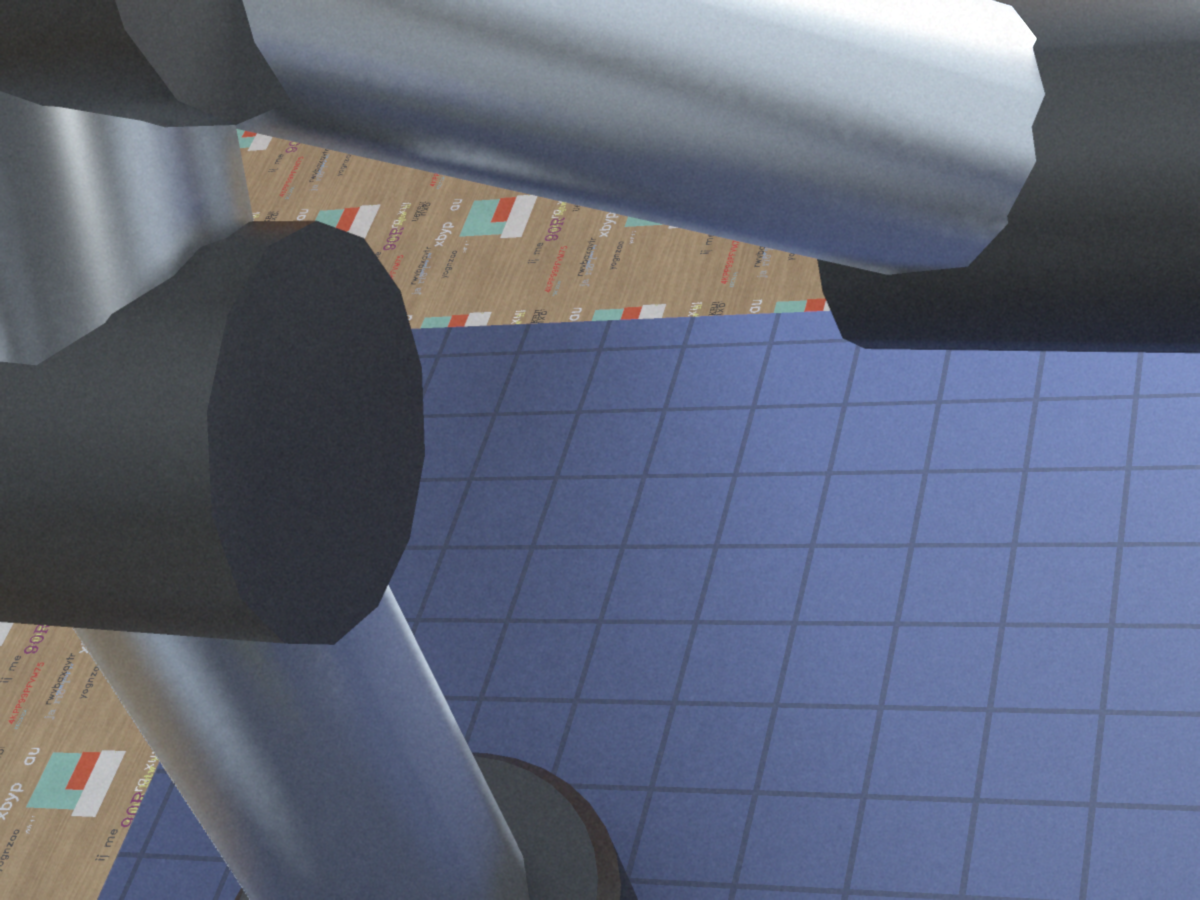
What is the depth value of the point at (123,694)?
About 40.0 cm.

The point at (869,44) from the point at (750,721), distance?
About 20.8 cm.

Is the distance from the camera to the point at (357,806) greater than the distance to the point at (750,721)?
No.

